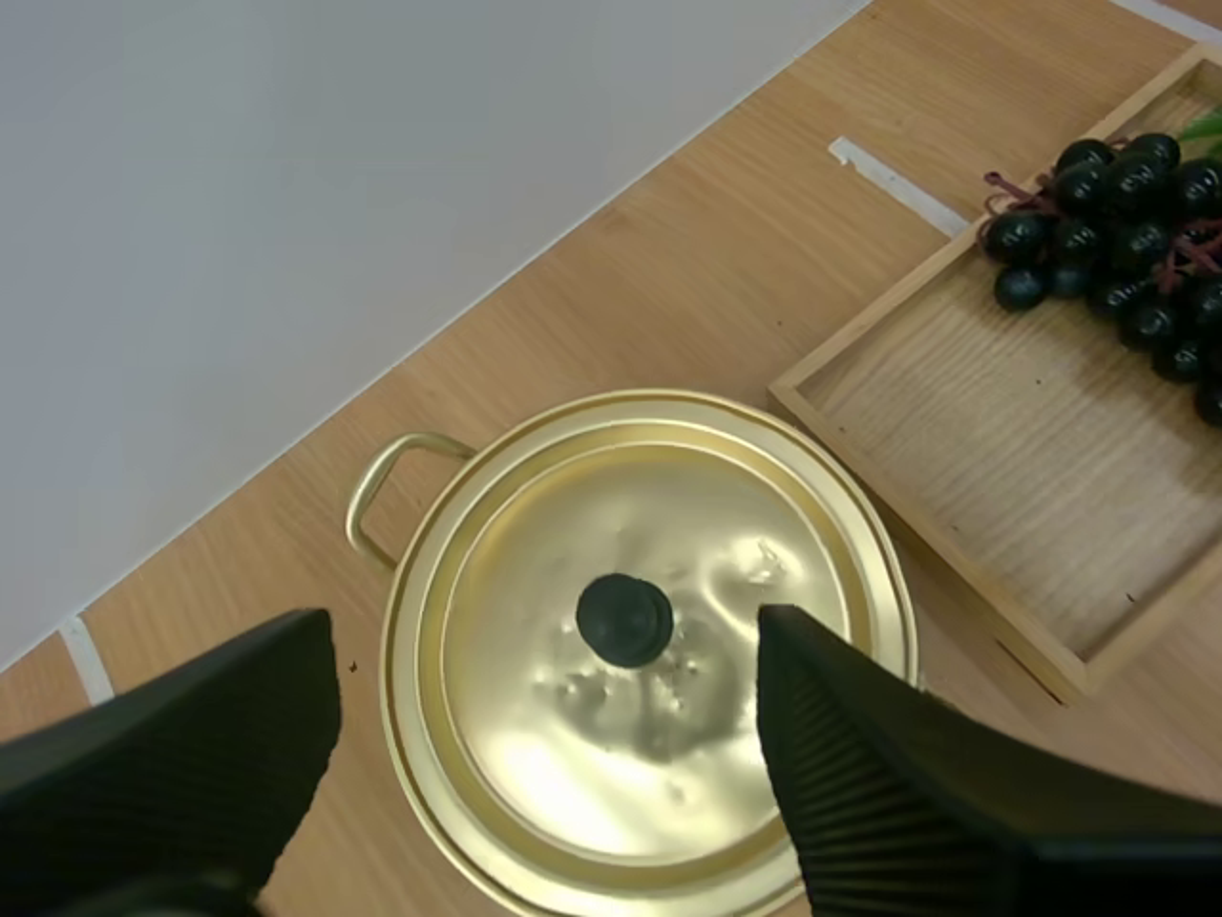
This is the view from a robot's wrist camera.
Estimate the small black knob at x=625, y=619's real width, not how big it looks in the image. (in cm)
approx. 2.9 cm
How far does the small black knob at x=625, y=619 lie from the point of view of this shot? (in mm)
approx. 208 mm
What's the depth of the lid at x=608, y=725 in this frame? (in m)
approx. 0.225 m
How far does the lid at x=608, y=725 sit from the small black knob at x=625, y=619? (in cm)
approx. 4.0 cm
